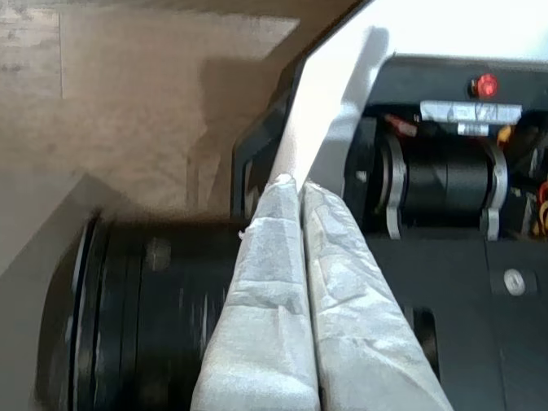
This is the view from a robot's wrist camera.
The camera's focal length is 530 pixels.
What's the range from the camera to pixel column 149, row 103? around 86.3 centimetres
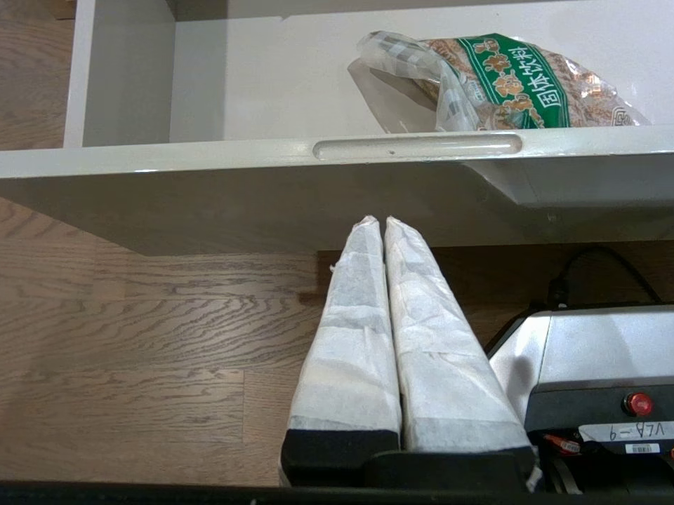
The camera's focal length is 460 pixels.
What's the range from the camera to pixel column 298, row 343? around 84.5 centimetres
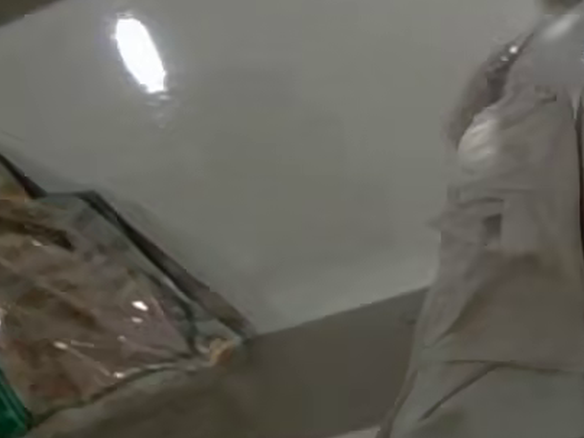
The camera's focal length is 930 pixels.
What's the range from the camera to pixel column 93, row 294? around 61.2 centimetres
